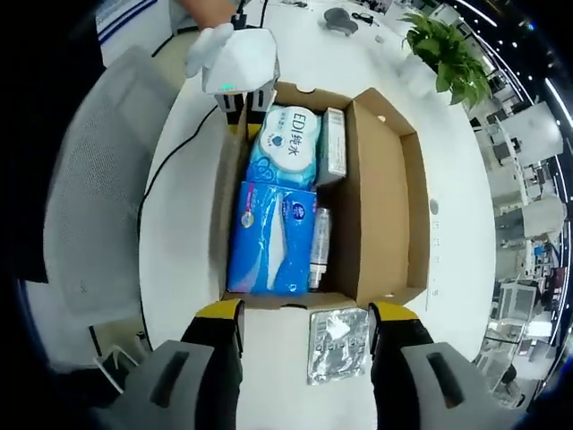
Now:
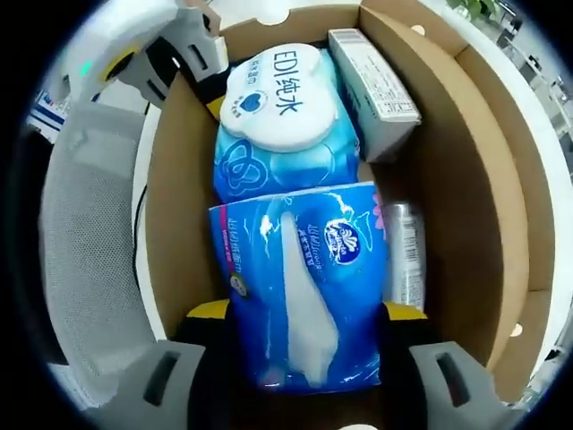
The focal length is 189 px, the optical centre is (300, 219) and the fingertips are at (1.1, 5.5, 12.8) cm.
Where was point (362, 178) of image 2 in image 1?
[312, 190]
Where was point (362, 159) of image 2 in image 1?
[314, 184]
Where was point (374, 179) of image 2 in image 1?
[316, 193]
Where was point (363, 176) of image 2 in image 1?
[311, 191]
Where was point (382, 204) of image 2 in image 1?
[317, 206]
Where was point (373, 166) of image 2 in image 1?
[318, 187]
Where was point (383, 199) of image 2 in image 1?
[318, 203]
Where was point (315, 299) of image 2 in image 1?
[281, 230]
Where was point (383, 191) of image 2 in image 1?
[318, 201]
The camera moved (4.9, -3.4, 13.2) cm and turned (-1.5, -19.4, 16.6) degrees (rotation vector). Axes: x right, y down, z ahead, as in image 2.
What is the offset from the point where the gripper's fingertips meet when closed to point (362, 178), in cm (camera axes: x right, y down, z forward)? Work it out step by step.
Same point in image 1: (312, 190)
Lens distortion: small
Corrected for the turn = (312, 190) rotated by (1.5, 19.4, -16.6) degrees = (369, 170)
Disparity in y = 170 - 178 = -8 px, too small to triangulate
Estimated depth ~ 13.8 cm
Right of the camera ~ 4.7 cm
Down from the camera ~ -3.1 cm
Offset = (right, down, depth) - fingertips = (4.7, -3.1, 13.8) - (1.1, 5.5, 12.8) = (3.6, -8.6, 1.0) cm
Between the fingers? no
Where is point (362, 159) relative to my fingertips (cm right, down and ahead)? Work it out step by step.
Same point in image 1: (314, 184)
Lens distortion: small
Corrected for the turn = (314, 184) rotated by (1.5, 19.4, -16.6) degrees = (369, 163)
Disparity in x = 369 - 362 = 7 px, too small to triangulate
Estimated depth ~ 13.9 cm
Right of the camera ~ 4.9 cm
Down from the camera ~ -4.7 cm
Offset = (right, down, depth) - fingertips = (4.9, -4.7, 13.9) - (1.1, 5.5, 12.8) = (3.8, -10.2, 1.1) cm
Between the fingers? no
